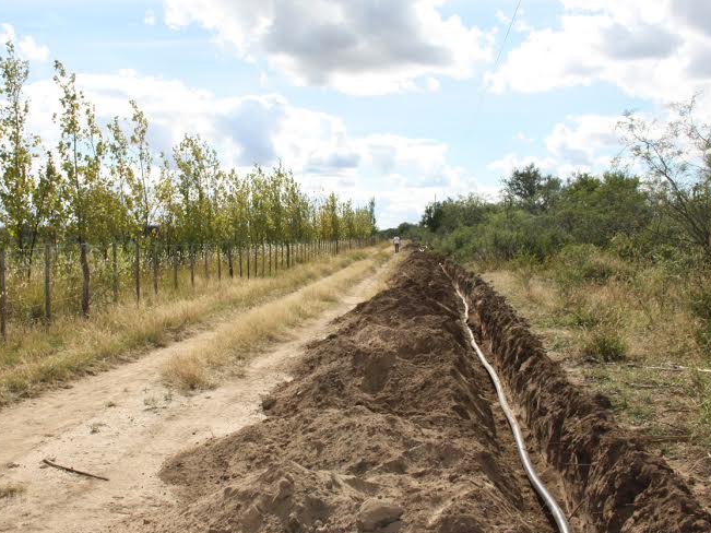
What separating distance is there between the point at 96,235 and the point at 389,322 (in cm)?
806

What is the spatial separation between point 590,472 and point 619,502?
0.69 meters

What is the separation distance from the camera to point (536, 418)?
818cm

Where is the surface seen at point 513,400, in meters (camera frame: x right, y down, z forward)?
(2.17, 1.84, 9.86)

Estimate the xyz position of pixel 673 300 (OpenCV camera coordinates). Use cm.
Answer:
(503, 55, 1147)

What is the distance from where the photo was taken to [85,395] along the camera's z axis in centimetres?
914

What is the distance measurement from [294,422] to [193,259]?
1751 centimetres

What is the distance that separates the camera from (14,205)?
13924 mm

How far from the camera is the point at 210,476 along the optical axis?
6.22 meters

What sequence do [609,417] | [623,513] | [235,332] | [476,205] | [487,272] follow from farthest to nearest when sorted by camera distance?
[476,205]
[487,272]
[235,332]
[609,417]
[623,513]

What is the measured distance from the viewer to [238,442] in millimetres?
6828

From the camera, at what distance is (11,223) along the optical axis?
46.0ft

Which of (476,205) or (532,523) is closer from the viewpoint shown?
(532,523)

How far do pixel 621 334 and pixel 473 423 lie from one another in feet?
14.8

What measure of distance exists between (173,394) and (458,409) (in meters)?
4.04

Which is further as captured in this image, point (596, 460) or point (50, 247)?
point (50, 247)

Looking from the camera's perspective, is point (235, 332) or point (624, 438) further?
point (235, 332)

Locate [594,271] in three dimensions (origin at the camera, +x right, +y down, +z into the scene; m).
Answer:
(5.68, 0.12, 17.13)

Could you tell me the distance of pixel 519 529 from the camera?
4405 mm

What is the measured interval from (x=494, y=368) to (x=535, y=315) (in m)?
3.32

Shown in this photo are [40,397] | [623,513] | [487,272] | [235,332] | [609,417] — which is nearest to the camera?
[623,513]

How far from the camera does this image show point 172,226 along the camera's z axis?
24557 millimetres

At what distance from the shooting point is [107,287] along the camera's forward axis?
16.4 m
